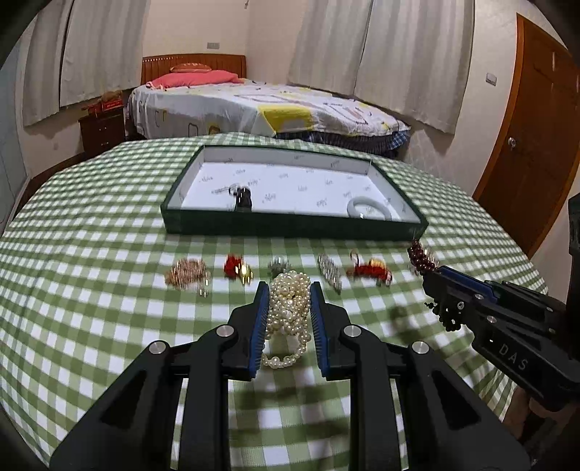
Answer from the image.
**How far into the scene is the green tray seen at (290, 228), counting from the camera? Use a full sentence.**
The green tray seen at (290, 228) appears at a camera distance of 0.239 m.

**How far into the scene is the green checked tablecloth seen at (109, 254), counting from the camera? Use a full sentence.**
The green checked tablecloth seen at (109, 254) appears at a camera distance of 0.185 m.

**How far into the scene is the silver clip seen at (330, 272), counting from the camera? Use a full sentence.**
The silver clip seen at (330, 272) appears at a camera distance of 0.217 m.

**How far into the scene is pixel (411, 209), counting from the camera? Use a full sentence.**
Pixel (411, 209) appears at a camera distance of 0.297 m.

**How far into the scene is the bed seen at (254, 105), counting from the camera? Use a full sentence.**
The bed seen at (254, 105) appears at a camera distance of 0.577 m.

